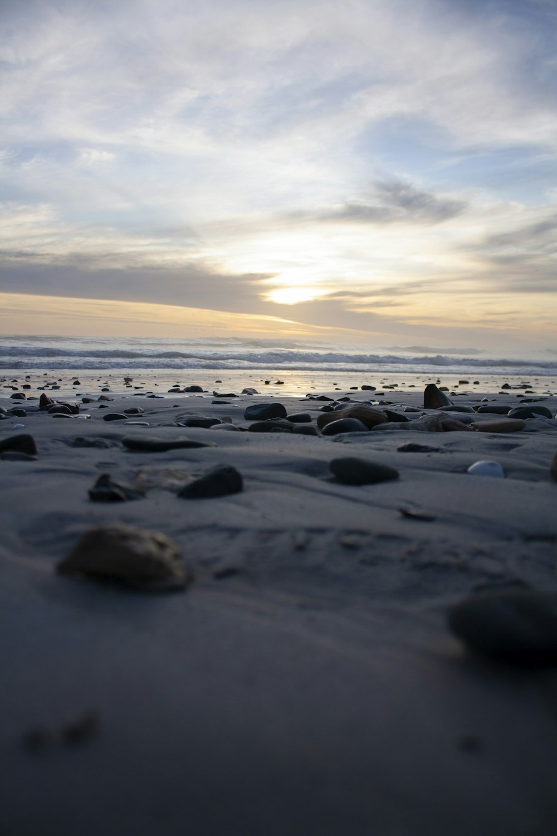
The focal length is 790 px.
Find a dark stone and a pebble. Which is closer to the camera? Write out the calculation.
Dark stone: at (160, 444), depth: about 93.9 cm
Pebble: at (127, 558), depth: about 51.0 cm
Compare the depths: 51.0 < 93.9
Answer: pebble
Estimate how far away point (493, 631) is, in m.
0.44
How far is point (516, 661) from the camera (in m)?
0.44
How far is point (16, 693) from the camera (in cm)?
41.6
